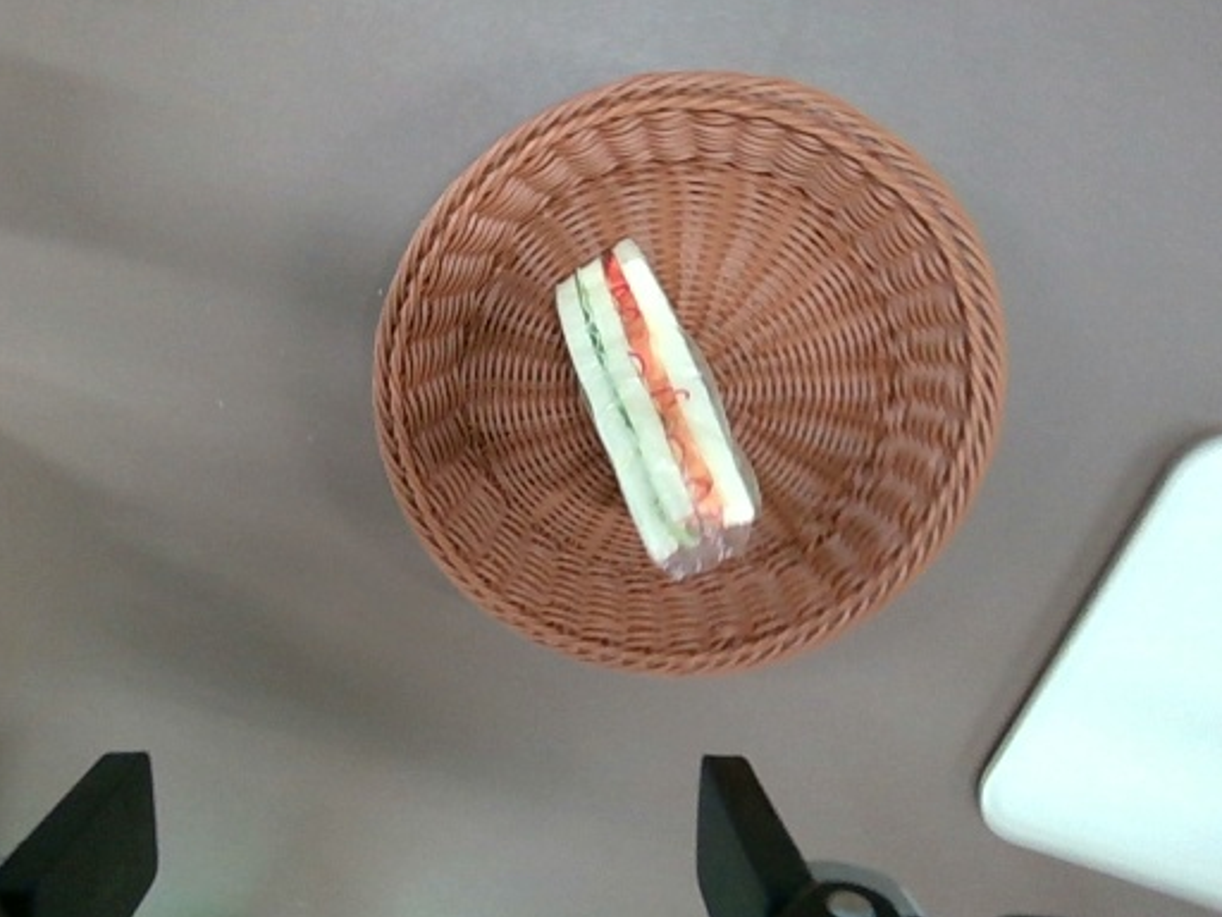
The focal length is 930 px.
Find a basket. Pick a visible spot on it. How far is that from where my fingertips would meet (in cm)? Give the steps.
Where the fingertips would meet: at (434, 767), depth ≈ 16.3 cm
Basket: at (449, 512), depth ≈ 48.2 cm
Forward = object depth - fingertip depth = 48.2 - 16.3 = 31.9 cm
Right of the fingertips ≈ -1.5 cm
Down from the fingertips ≈ -3.1 cm
Distance = sqrt(forward^2 + right^2 + down^2) = sqrt(31.9^2 + (-1.5)^2 + (-3.1)^2) = 32.1 cm
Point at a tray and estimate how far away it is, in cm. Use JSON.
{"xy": [1146, 710], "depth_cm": 52.6}
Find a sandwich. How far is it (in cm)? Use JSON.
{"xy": [657, 409], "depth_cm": 40.0}
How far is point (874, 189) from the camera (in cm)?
40.6
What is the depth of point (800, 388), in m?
0.468
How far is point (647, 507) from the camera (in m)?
0.392
